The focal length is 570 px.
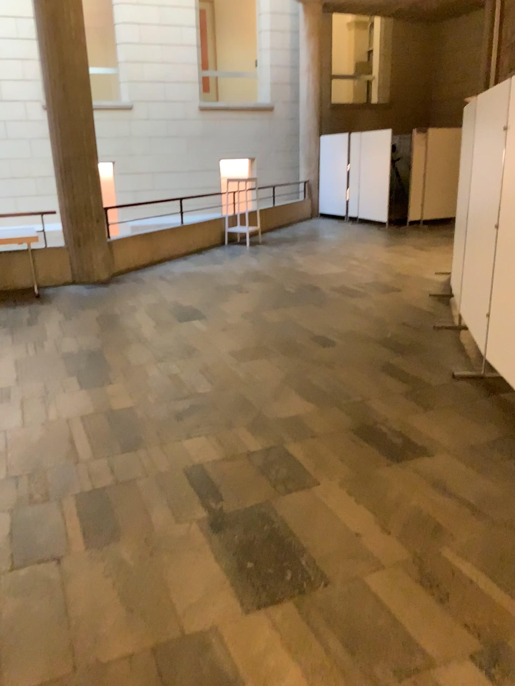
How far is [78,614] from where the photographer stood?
202 cm

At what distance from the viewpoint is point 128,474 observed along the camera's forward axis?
2910 mm

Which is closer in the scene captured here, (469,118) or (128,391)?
(128,391)

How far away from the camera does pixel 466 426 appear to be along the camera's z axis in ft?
11.0

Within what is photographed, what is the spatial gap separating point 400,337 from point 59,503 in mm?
3231

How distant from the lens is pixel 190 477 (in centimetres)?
283

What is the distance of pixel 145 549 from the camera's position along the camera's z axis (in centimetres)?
234

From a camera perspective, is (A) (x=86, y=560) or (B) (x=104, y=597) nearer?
(B) (x=104, y=597)

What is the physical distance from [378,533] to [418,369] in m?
2.03

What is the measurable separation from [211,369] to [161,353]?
55 centimetres

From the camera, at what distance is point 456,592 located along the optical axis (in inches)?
81.7

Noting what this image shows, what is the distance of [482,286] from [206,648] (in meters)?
3.43

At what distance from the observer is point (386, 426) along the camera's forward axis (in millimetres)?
3381

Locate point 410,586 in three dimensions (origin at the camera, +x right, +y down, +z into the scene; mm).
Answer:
(567, 926, 2104)

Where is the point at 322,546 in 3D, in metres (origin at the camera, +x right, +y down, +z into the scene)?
(0.27, 0.86, 2.33)

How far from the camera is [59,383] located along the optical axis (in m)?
4.12

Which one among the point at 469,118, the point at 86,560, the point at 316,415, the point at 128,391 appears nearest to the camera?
the point at 86,560

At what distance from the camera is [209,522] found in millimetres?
2490

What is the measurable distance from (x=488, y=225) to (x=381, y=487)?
7.84ft

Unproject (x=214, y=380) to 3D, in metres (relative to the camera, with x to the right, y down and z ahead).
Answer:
(-0.30, 0.32, 4.10)

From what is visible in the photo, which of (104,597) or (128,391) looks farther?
(128,391)

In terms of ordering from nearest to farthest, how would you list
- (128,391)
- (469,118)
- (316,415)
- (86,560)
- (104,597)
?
(104,597), (86,560), (316,415), (128,391), (469,118)

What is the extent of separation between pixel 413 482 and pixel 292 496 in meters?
0.60
